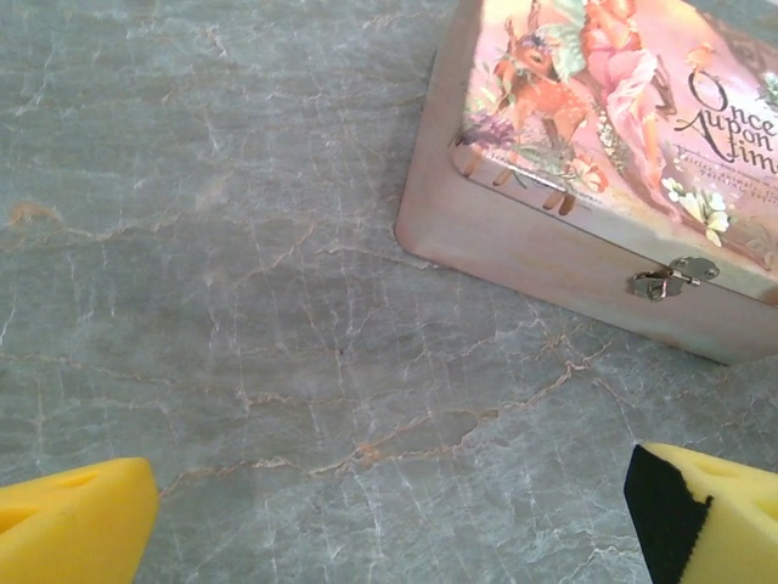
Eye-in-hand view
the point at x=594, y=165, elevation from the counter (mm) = 86
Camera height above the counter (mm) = 215
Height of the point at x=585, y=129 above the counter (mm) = 85
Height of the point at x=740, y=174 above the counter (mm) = 84
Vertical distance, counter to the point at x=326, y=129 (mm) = 0
